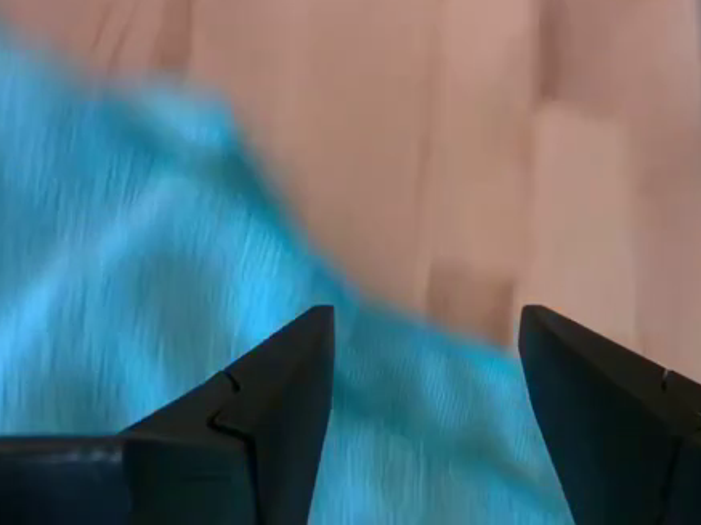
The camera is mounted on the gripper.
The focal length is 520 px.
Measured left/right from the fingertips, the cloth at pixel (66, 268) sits 0.092 m left.
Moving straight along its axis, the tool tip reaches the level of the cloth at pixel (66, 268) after 0.023 m.
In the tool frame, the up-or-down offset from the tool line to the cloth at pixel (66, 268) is 0.004 m up.
